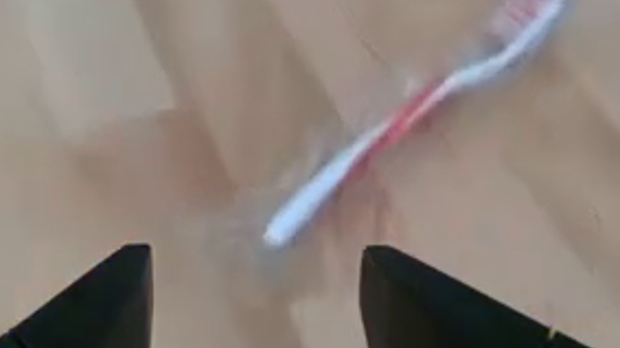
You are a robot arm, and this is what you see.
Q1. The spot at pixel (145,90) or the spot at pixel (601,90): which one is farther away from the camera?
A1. spot at pixel (601,90)

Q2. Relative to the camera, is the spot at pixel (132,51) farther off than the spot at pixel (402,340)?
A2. yes

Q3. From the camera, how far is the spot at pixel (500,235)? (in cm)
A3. 23.5

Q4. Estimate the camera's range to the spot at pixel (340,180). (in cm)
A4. 23.4

